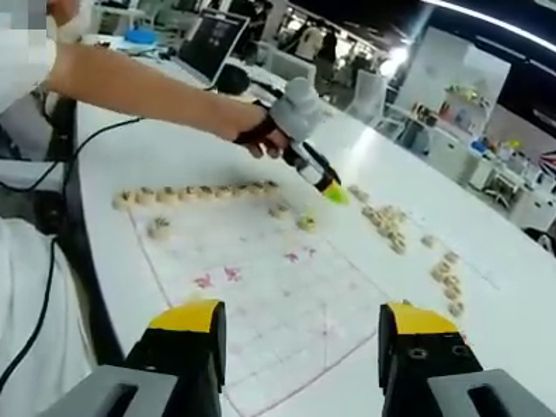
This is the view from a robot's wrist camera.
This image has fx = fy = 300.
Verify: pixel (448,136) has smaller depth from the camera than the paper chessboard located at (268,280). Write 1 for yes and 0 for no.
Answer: 0
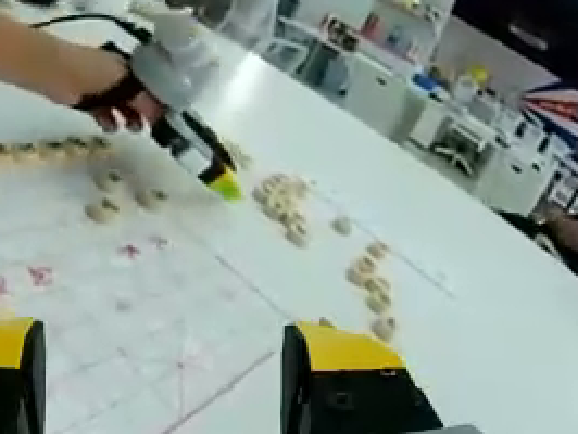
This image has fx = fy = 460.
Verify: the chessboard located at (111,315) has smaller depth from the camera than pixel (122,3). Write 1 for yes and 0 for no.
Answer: 1
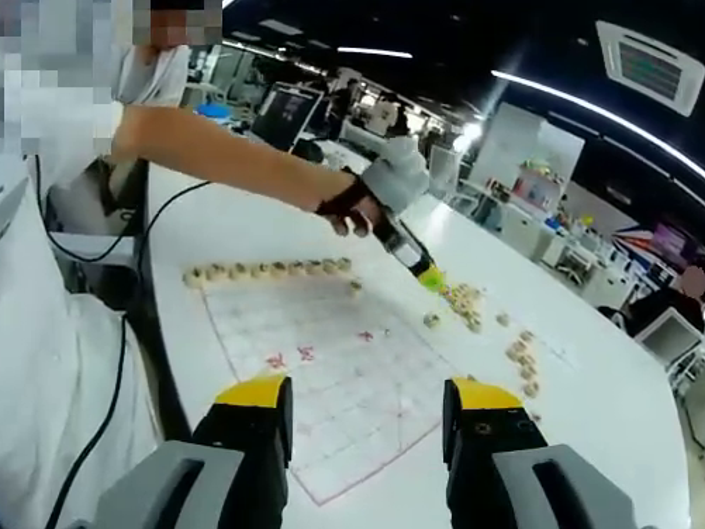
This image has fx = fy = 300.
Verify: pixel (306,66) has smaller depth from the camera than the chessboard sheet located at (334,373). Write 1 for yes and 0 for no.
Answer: 0
